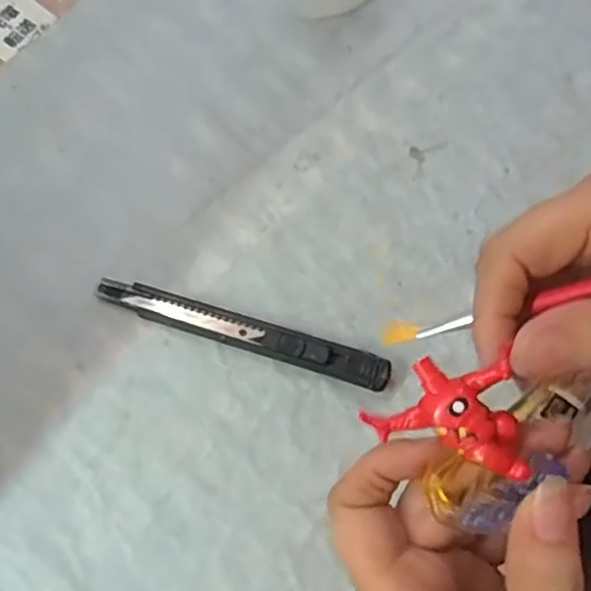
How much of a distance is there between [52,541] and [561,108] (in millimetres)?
314

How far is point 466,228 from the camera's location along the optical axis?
33.6 centimetres

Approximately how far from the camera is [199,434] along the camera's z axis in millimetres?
311

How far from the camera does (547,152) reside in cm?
34.7

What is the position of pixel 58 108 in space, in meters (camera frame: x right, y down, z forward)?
(-0.122, -0.096, 0.352)

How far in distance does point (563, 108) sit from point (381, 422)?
22.1 cm

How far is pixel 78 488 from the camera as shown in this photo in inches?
12.02

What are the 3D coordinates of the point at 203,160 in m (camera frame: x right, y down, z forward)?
(-0.045, -0.067, 0.343)

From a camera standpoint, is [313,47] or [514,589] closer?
[514,589]

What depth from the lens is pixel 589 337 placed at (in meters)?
0.197

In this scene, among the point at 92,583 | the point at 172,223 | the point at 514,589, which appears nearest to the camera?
the point at 514,589

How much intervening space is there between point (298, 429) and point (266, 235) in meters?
0.092

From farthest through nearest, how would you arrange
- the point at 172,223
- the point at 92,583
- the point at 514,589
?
1. the point at 172,223
2. the point at 92,583
3. the point at 514,589

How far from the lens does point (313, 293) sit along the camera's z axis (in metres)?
0.329

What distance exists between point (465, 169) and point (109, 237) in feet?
0.576

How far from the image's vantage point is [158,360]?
0.320 m

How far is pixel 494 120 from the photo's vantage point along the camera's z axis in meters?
0.353

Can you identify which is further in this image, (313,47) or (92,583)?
(313,47)

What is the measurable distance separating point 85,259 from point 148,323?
0.147ft

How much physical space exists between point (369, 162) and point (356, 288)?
6.6 centimetres

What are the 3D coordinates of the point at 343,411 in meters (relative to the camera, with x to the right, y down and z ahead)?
(0.021, 0.051, 0.314)

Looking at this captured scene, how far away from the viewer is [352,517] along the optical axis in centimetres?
21.9

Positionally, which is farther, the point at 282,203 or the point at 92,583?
the point at 282,203
